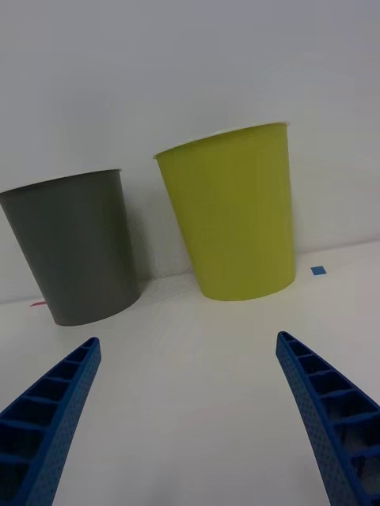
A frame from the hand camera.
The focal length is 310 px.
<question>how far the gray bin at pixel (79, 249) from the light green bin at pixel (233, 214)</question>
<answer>236 mm.</answer>
